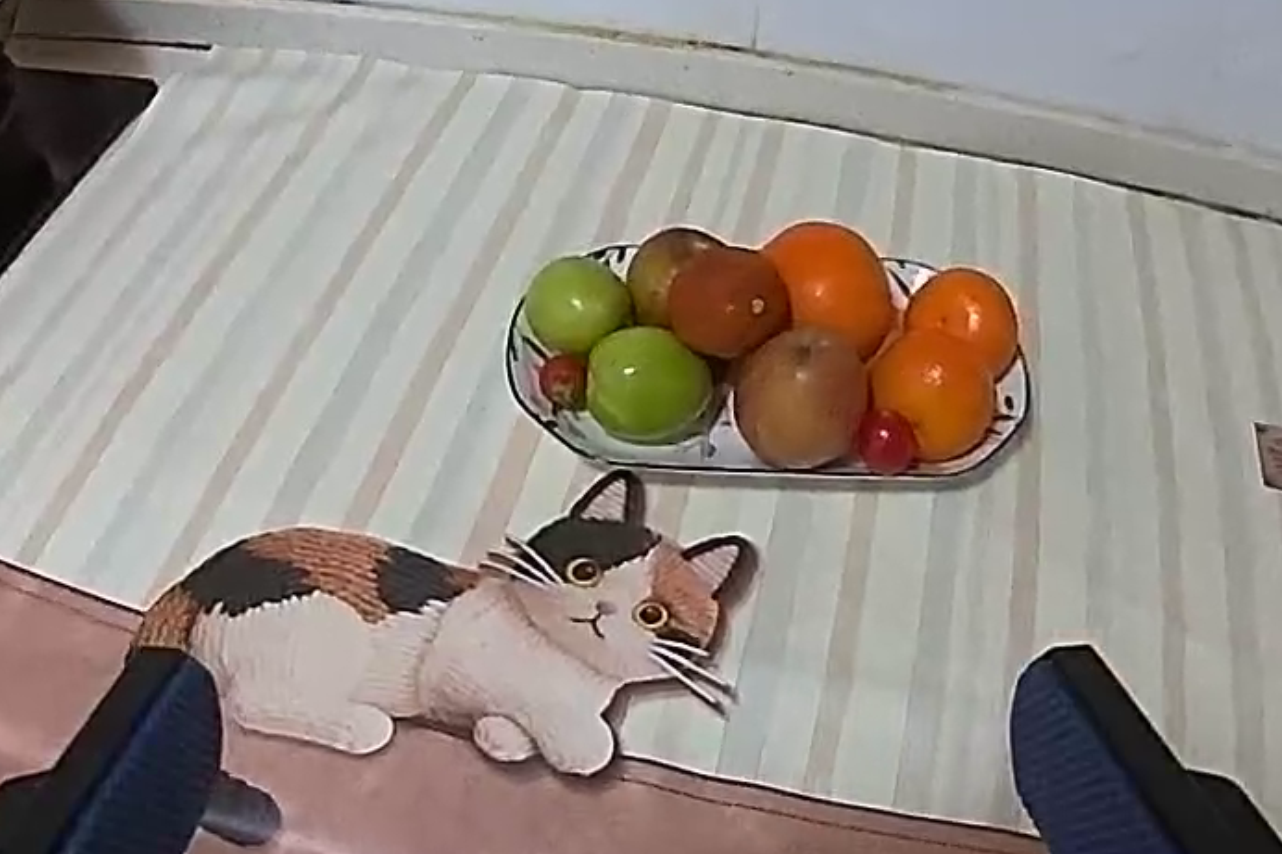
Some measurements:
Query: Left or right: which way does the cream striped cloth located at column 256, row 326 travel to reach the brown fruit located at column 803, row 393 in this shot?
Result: right
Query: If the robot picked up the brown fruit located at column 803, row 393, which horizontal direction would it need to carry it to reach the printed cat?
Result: left
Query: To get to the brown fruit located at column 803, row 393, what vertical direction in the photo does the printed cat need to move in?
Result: up
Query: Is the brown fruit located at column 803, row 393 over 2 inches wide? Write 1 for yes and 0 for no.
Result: 1
